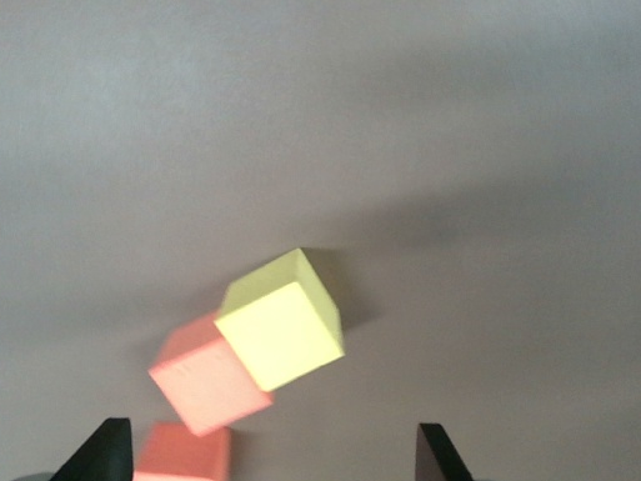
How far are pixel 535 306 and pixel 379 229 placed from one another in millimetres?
136

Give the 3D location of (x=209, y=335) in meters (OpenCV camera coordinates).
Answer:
(-0.076, 0.065, 0.327)

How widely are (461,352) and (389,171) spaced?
0.16 meters

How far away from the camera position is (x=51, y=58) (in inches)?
12.22

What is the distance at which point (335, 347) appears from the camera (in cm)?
30.7

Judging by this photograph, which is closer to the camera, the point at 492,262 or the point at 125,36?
the point at 125,36

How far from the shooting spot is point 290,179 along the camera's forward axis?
33.7 cm

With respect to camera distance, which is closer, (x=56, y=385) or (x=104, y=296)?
(x=104, y=296)

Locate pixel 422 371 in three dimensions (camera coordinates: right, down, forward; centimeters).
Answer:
(8.2, 10.5, 38.6)

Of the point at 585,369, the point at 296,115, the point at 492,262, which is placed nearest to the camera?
the point at 296,115

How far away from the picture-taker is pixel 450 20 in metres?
0.31

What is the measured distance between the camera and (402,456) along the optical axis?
41.3 cm

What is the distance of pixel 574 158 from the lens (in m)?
0.34

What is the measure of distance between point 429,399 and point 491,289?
10.6 cm

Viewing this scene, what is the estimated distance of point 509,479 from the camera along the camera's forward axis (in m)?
0.42

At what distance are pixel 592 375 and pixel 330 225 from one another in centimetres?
24.7

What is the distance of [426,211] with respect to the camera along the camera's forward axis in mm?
346
